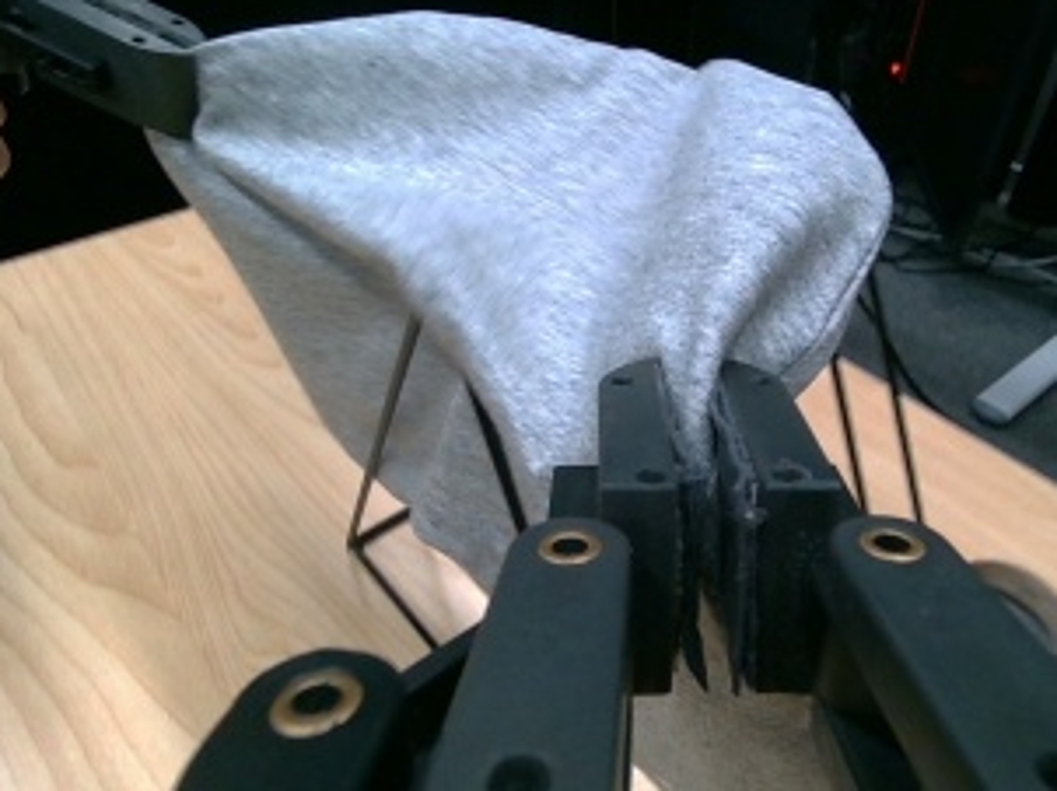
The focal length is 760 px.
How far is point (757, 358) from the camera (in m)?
0.131
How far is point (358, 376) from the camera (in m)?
0.195
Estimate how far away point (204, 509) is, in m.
0.339
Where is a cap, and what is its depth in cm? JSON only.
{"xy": [547, 215], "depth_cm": 17.8}
